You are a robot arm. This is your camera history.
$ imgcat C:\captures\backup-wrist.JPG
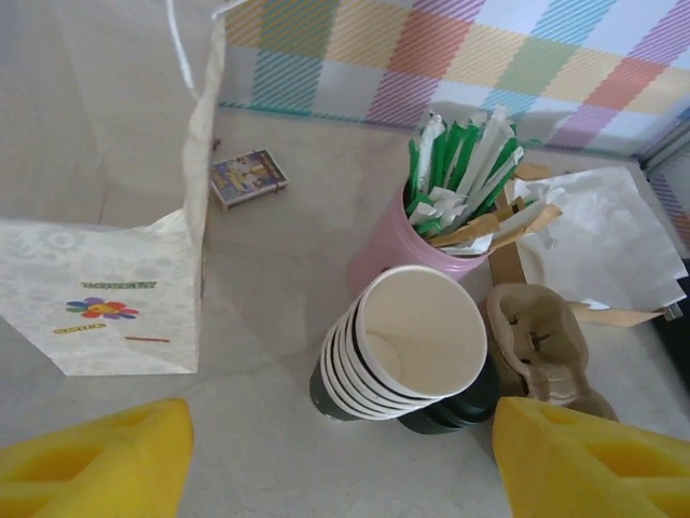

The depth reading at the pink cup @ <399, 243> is 38.0 centimeters.
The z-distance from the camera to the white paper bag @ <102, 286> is 22.8 centimeters.
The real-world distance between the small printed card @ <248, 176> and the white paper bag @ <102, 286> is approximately 30.4 centimeters.
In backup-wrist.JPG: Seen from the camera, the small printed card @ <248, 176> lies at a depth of 50.9 centimeters.
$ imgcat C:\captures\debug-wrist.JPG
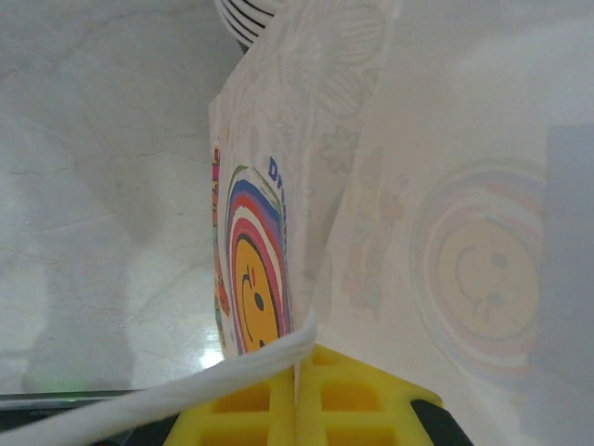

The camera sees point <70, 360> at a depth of 35.0 centimeters.
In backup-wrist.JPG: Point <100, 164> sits 41.9 centimeters from the camera.
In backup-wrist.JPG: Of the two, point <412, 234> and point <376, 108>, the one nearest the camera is point <412, 234>.
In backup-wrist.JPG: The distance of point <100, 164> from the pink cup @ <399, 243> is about 30.5 centimeters.
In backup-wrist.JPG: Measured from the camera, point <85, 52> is 31.0 centimeters away.
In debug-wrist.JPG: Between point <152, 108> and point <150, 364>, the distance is 24.5 centimeters.
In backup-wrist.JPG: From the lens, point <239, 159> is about 51.7 centimeters away.
